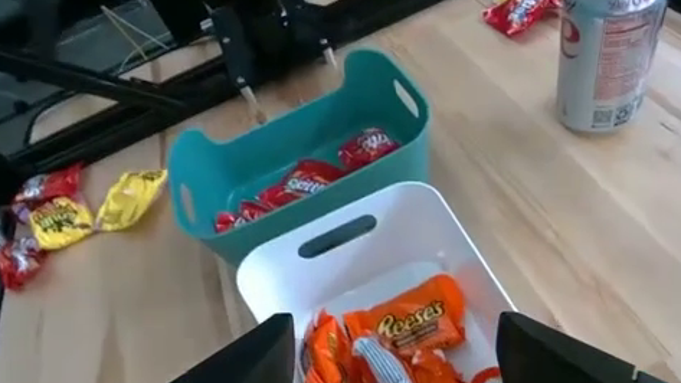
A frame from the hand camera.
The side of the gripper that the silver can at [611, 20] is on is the right.
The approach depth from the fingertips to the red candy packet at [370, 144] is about 322 millimeters.
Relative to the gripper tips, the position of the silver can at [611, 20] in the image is higher.
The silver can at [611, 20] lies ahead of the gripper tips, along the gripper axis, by 245 millimeters.
